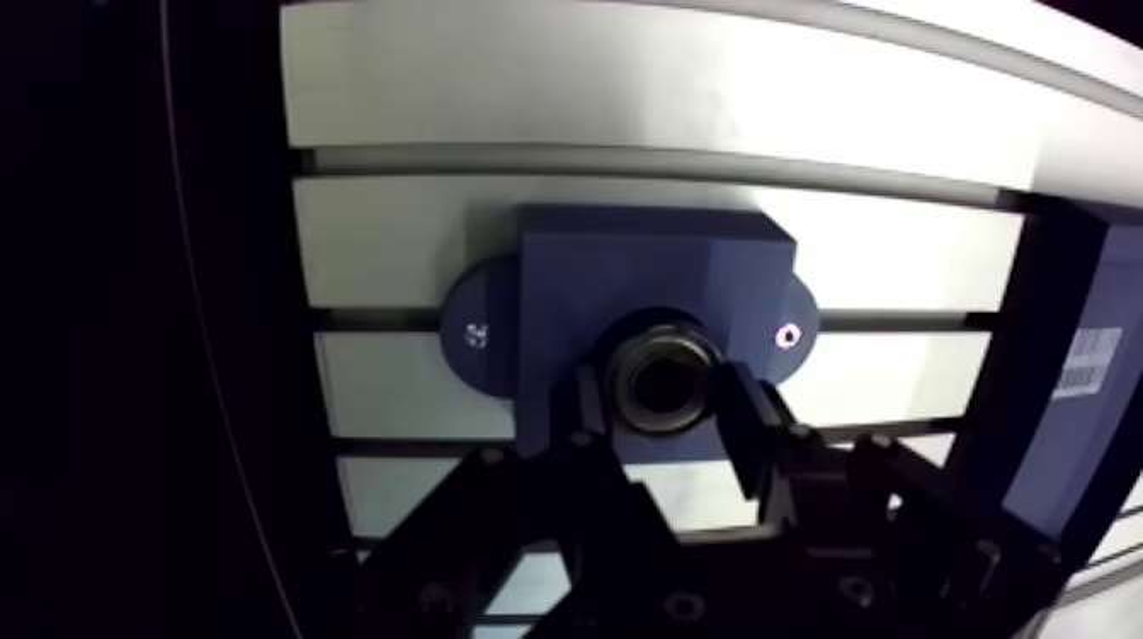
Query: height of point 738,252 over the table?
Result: about 24 mm
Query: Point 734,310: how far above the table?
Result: about 25 mm
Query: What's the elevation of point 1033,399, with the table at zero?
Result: about 25 mm
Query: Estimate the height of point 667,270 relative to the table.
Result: about 24 mm
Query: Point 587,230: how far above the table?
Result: about 21 mm
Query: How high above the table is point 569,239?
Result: about 23 mm
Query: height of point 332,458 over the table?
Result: about 0 mm
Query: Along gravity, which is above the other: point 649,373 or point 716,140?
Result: point 649,373
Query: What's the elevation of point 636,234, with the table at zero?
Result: about 22 mm
